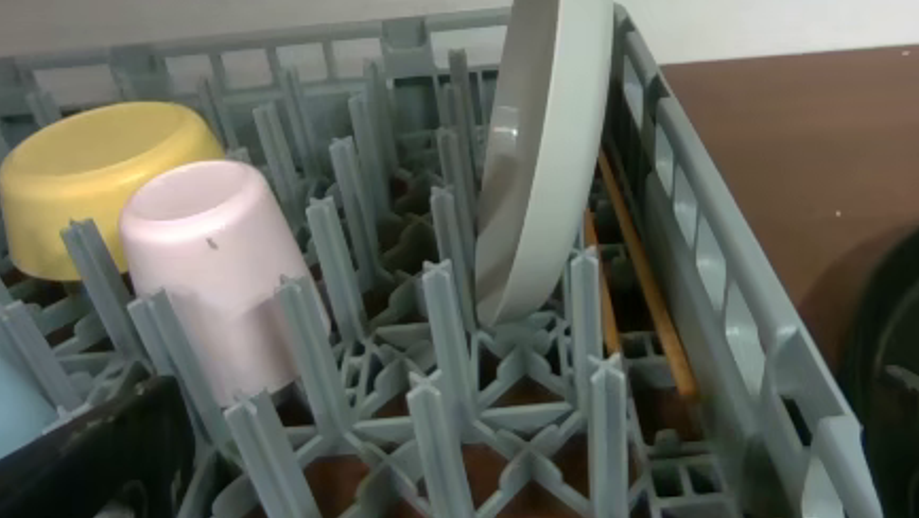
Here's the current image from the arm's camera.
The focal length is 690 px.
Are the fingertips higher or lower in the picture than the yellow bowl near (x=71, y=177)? Lower
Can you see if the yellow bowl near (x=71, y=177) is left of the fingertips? Yes
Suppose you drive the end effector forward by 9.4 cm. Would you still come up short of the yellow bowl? Yes
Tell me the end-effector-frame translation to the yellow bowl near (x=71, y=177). Left: 21.8 cm, down: 7.5 cm, forward: 21.7 cm
